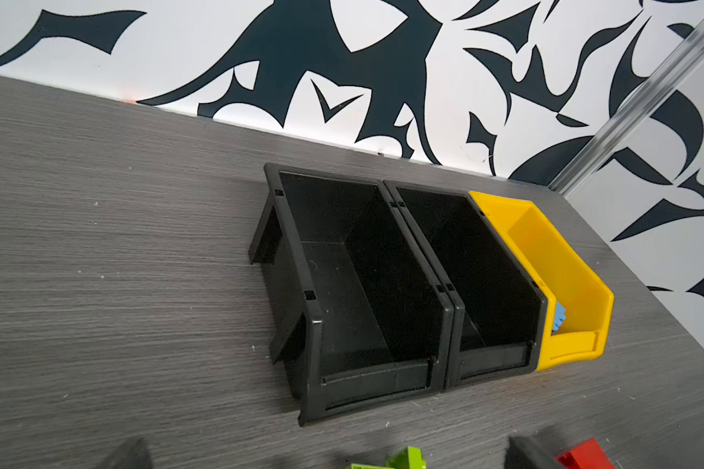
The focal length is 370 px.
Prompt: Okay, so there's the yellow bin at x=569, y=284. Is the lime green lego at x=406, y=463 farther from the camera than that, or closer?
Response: closer

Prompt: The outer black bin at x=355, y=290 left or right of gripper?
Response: right

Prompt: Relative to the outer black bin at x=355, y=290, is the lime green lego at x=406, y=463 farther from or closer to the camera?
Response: closer

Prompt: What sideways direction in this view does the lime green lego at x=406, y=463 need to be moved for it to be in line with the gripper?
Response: left

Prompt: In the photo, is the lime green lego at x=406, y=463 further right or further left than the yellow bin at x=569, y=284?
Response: left

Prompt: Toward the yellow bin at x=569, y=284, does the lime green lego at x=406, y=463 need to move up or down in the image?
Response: up

